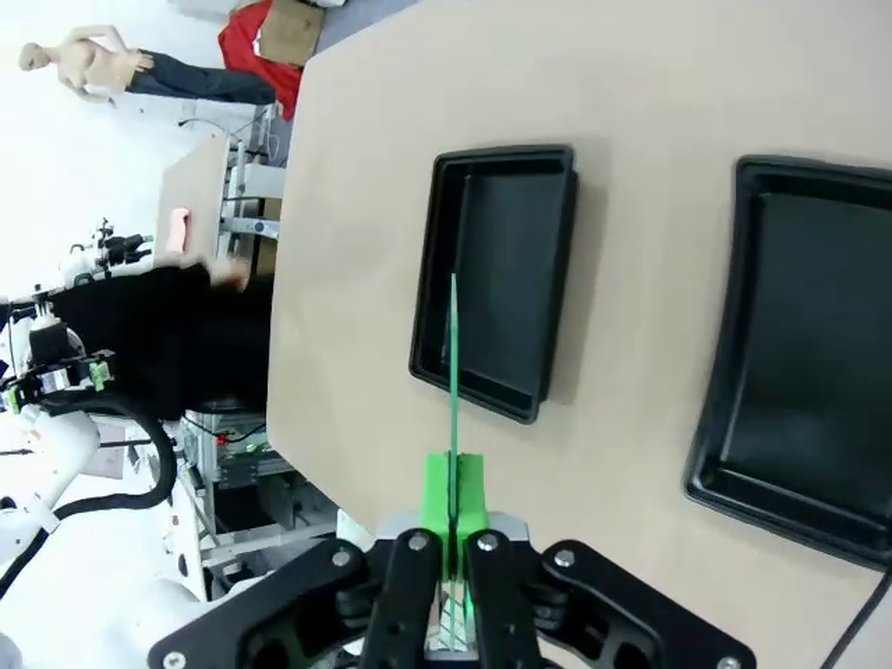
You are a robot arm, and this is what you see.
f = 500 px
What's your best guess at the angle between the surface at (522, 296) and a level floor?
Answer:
0 degrees
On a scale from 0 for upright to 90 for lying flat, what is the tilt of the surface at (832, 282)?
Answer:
90 degrees
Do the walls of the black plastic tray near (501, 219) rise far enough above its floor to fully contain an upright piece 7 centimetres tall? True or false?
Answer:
false
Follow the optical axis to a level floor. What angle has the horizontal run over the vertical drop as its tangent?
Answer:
47 degrees
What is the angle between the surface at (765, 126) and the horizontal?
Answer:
0 degrees
